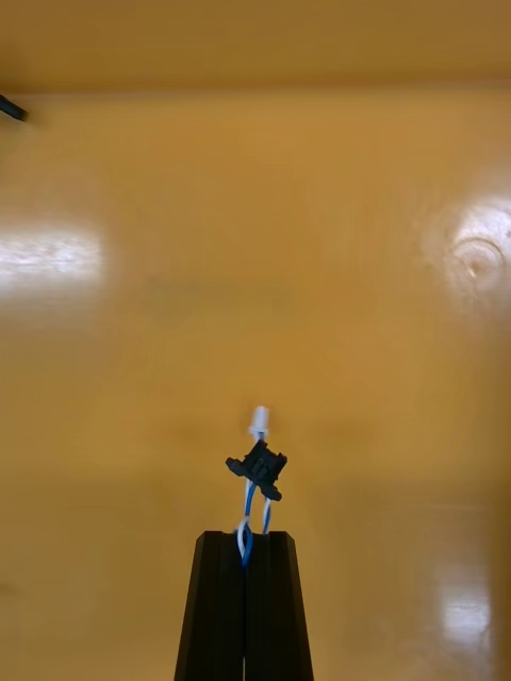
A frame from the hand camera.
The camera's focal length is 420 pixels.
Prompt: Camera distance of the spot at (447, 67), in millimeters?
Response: 119

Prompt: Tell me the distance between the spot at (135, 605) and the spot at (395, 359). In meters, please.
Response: 0.129

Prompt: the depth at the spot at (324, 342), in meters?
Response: 0.137

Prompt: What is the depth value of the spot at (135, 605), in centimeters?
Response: 15.3

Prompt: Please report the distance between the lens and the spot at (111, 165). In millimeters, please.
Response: 135

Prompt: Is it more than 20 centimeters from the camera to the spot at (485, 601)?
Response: no

